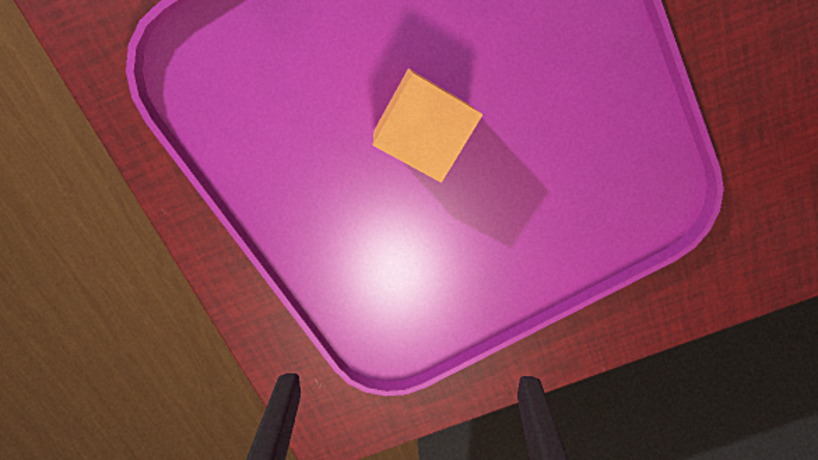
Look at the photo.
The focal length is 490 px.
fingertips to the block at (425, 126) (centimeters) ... right: 0.7, up: 4.0, forward: 12.3
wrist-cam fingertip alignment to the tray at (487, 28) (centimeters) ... right: 4.0, up: 7.9
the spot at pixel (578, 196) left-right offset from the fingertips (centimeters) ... right: 10.1
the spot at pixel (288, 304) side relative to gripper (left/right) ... left
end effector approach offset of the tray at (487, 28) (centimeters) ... 17.1
